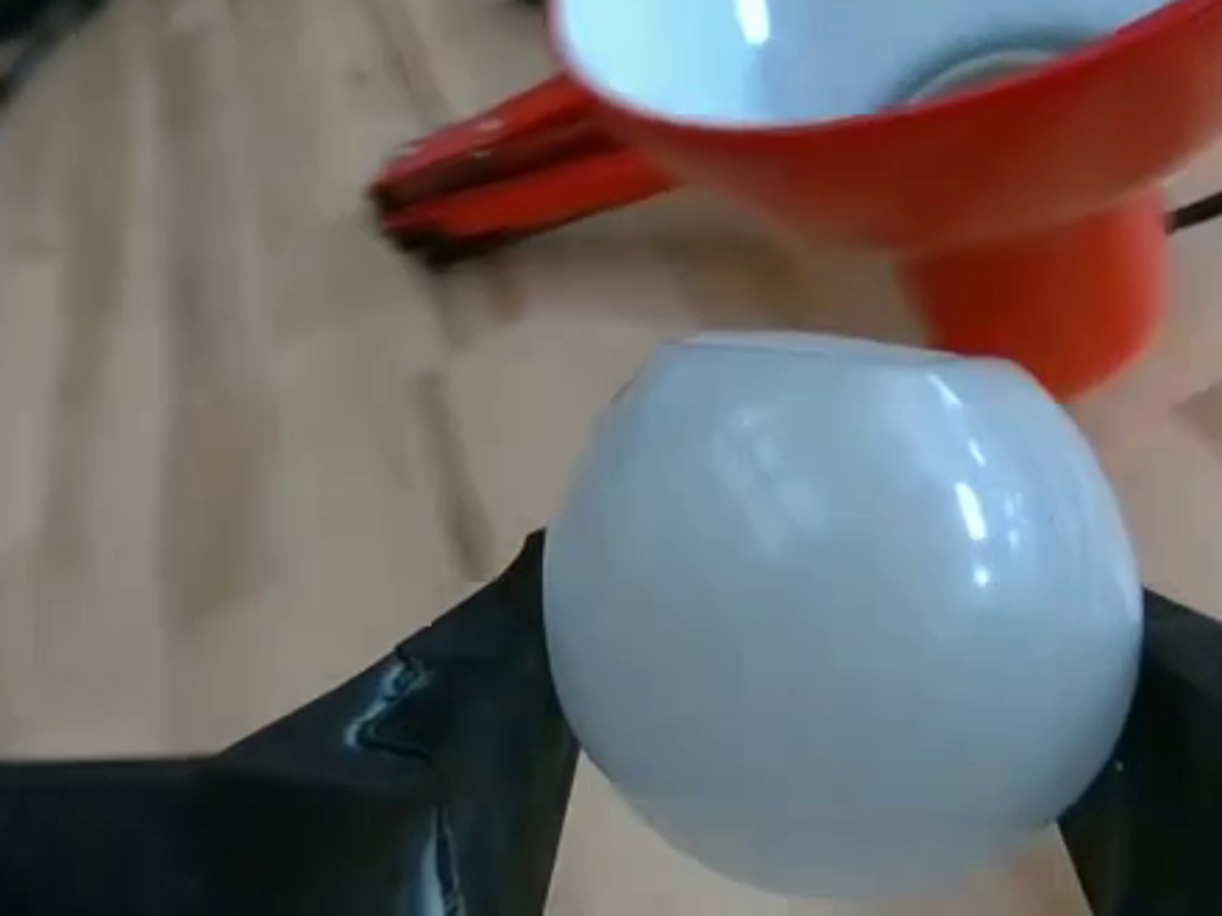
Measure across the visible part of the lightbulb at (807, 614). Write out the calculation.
Real size ≈ 5.1 cm
Edge pixels: (543, 585), (1138, 651)
Apparent size = √((1138 - 543)² + (651 - 585)²) = 599 px
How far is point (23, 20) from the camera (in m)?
0.50
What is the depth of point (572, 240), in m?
0.29
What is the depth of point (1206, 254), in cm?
22.7
